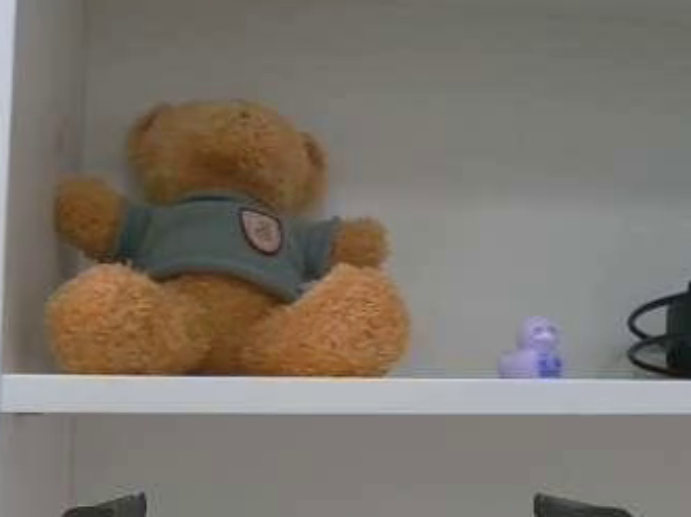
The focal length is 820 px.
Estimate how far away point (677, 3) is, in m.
0.681
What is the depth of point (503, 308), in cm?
67.5
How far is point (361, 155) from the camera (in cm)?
67.1
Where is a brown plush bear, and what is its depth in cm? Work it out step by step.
Pixel: (197, 285)
Edge pixels: (62, 236), (384, 239)
Span in pixels = √((384 − 62)² + (239 − 236)²) = 322 px
Actual span ≈ 21.6 cm
Distance = focal length × actual span ÷ span in pixels = 820 × 21.6 ÷ 322 = 55.0 cm
